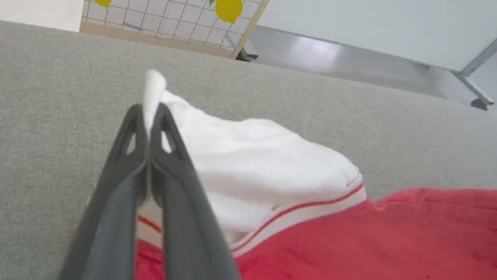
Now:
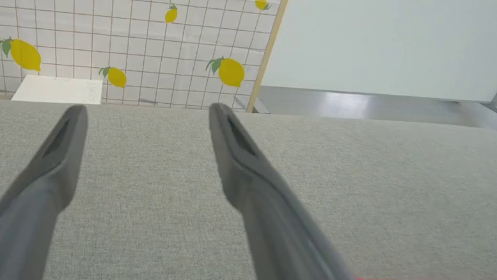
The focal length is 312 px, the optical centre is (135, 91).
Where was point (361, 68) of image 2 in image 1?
[354, 20]
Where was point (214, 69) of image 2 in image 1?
[211, 0]
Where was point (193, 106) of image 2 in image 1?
[181, 38]
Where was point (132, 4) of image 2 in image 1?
out of view
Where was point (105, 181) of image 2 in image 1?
[102, 151]
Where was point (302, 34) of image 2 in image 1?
out of view
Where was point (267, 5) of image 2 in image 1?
out of view
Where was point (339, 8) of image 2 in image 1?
out of view
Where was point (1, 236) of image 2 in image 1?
on the gripper
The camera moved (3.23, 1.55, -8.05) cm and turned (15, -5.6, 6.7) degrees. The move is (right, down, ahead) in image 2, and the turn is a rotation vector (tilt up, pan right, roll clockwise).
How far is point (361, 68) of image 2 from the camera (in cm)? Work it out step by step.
Same point in image 1: (354, 20)
Lens distortion: small
Corrected for the turn = (354, 20) rotated by (-15, 5.6, -6.7) degrees = (388, 73)
Shift in x = 388 - 361 = 27 px
Pixels from centre = 388 - 135 = 253 px
Depth = (focal length * move right - pixels from centre * move ahead) / shift = (312 * 3.23 - 253 * (-8.05)) / 27 = (1007.76 - (-2036.65)) / 27 = 3044.41 / 27 = 112.8 cm
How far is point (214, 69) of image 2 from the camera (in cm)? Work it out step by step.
Same point in image 1: (211, 0)
Lens distortion: small
Corrected for the turn = (211, 0) rotated by (-15, 5.6, -6.7) degrees = (234, 73)
Shift in x = 234 - 214 = 20 px
Pixels from centre = 234 - 135 = 99 px
Depth = (focal length * move right - pixels from centre * move ahead) / shift = (312 * 3.23 - 99 * (-8.05)) / 20 = (1007.76 - (-796.95)) / 20 = 1804.71 / 20 = 90.2 cm
